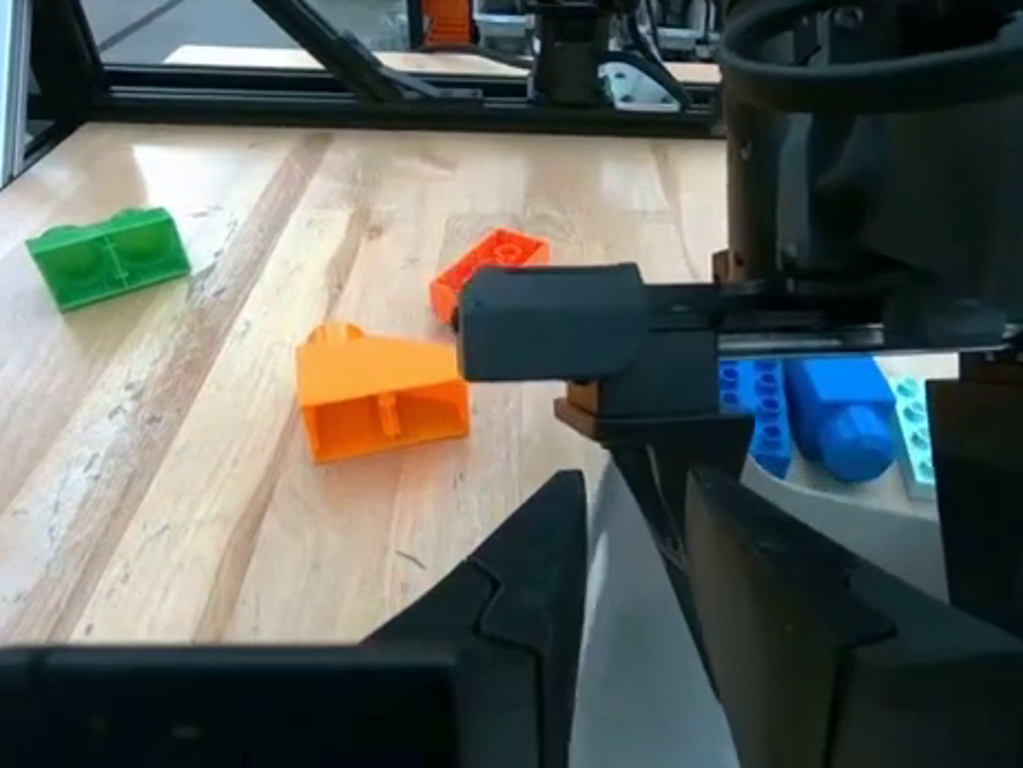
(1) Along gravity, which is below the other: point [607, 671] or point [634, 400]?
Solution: It's point [607, 671].
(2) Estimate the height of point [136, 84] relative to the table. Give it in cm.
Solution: It's 1.6cm up.
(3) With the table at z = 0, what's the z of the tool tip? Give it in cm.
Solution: The tips are 12.9cm up.
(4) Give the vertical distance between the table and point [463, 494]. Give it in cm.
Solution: Its height is 0.0cm.
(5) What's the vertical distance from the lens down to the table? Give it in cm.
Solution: It's 21.4cm up.
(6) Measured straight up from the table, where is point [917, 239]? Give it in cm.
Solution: Its height is 15.5cm.
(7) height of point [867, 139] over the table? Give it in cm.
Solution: It's 16.4cm up.
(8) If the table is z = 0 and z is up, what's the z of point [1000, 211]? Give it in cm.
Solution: Its height is 16.6cm.
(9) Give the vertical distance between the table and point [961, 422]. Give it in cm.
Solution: Its height is 9.0cm.
